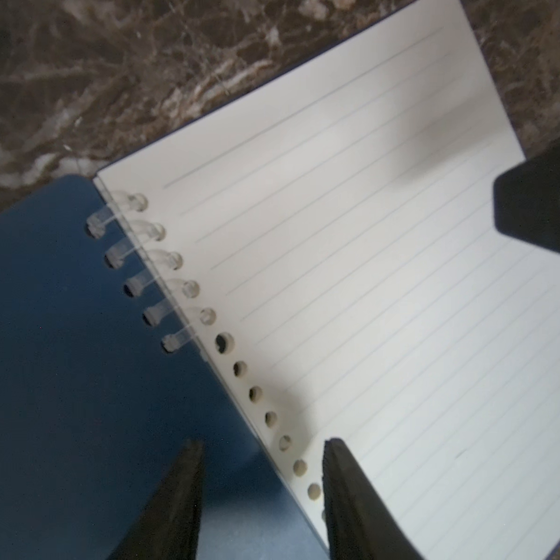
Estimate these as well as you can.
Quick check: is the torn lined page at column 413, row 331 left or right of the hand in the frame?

right

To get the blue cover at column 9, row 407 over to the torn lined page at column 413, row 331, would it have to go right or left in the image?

right

